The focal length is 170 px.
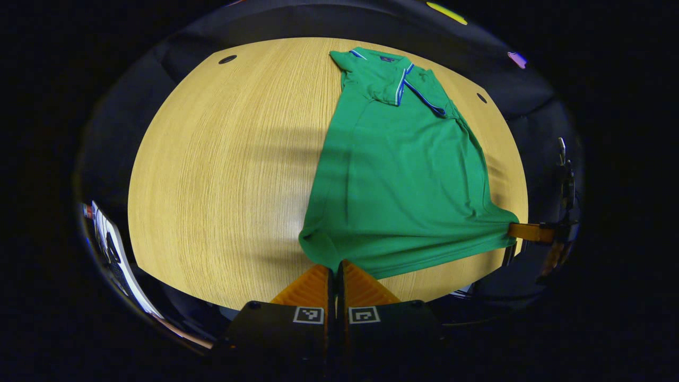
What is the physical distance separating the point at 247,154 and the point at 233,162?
22 mm

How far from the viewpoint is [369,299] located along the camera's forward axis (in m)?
0.08

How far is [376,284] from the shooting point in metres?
0.10

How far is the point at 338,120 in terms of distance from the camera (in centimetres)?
22.8

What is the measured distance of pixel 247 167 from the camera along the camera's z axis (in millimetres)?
189

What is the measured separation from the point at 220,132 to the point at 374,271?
0.30m

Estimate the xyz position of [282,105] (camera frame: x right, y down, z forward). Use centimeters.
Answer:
(-8.4, -15.1, 21.3)

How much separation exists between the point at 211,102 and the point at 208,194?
0.637 feet

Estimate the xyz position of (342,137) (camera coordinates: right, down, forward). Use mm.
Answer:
(6, -89, 223)

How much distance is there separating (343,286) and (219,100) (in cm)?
34.7

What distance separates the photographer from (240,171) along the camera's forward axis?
0.19 m

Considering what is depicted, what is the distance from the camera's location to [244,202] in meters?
0.18

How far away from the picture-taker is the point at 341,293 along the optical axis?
0.298 ft

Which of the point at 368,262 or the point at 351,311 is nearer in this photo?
the point at 351,311

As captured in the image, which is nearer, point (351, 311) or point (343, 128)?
point (351, 311)

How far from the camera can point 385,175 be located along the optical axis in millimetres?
216

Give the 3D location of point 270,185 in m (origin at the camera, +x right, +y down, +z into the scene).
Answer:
(-0.081, -0.010, 0.190)

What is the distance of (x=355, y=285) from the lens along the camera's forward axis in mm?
99

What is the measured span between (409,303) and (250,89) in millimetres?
357

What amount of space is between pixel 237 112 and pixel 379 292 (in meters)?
0.30

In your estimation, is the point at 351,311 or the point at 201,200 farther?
the point at 201,200
